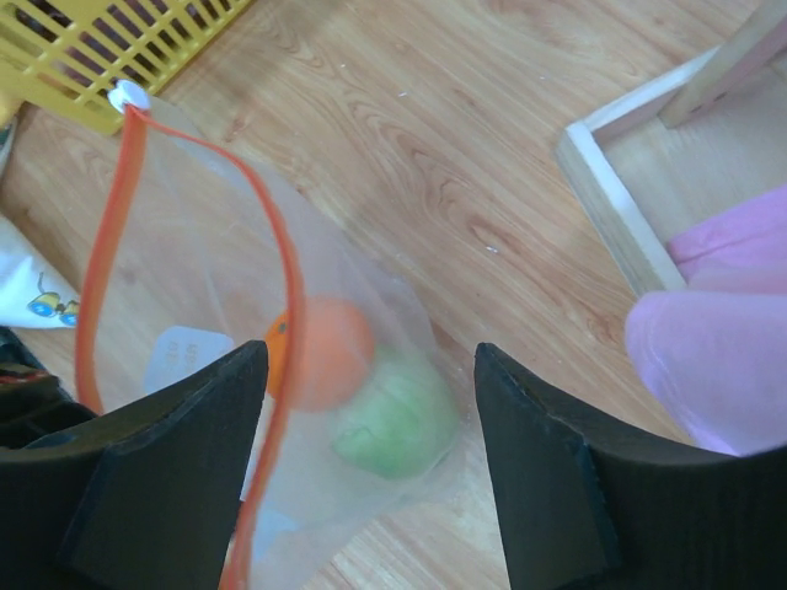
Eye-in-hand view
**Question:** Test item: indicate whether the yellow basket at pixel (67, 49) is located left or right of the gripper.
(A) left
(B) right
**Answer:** A

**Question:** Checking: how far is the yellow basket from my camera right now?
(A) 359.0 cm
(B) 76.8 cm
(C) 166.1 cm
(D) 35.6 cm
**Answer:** D

